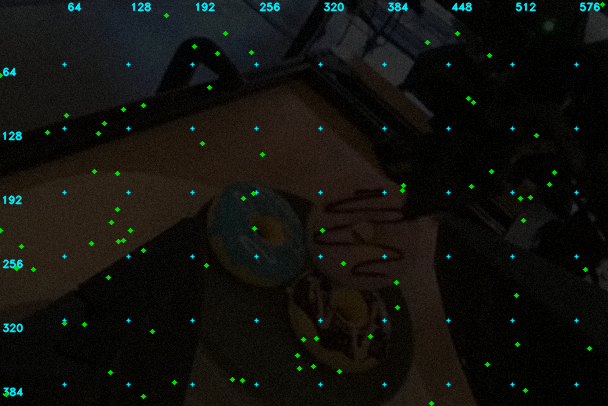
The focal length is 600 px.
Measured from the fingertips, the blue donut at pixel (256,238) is 33.2 centimetres away.
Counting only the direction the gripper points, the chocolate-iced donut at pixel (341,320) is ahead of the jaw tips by 25.8 centimetres.
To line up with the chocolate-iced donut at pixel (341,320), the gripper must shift right.
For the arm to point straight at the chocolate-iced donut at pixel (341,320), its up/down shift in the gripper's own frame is 21.2 centimetres down.
